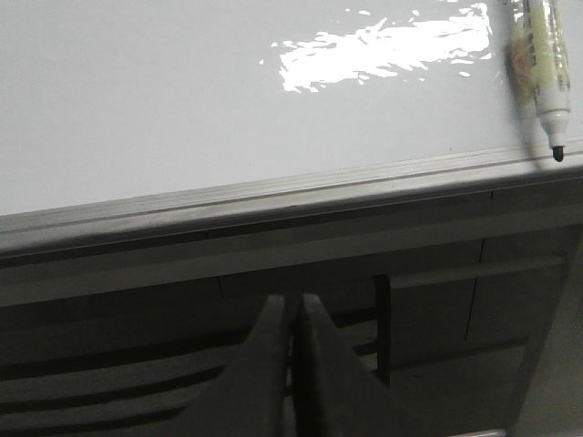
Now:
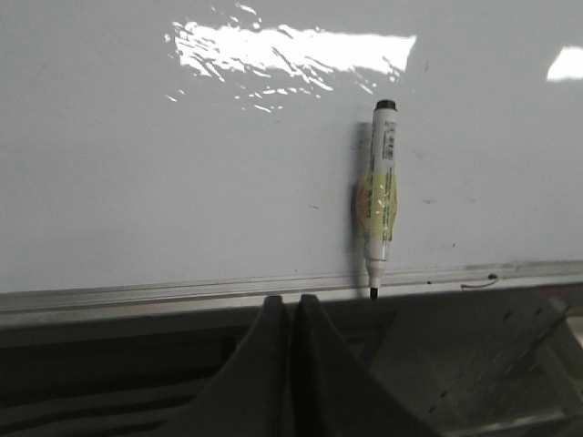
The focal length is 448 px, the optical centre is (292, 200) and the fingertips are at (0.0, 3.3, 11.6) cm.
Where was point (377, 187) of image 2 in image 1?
[539, 26]
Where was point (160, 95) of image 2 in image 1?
out of view
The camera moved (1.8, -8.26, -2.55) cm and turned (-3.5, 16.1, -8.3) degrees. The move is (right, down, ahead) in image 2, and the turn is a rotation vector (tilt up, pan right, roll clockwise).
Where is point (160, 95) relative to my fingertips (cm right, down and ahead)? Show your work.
Match in image 1: out of view, so can't triangulate
Estimated depth ~ 27.6 cm
Right of the camera = (x - centre x) * depth / focal length = (160 - 292) * 27.6 / 448 = -8.1 cm
Down from the camera = (y - centre y) * depth / focal length = (95 - 200) * 27.6 / 448 = -6.5 cm
Offset = (right, down, depth) - fingertips = (-8.1, -6.5, 27.6) - (0.0, 3.3, 11.6) = (-8.1, -9.8, 16.0) cm
Would the fingertips close on that exact spot? no
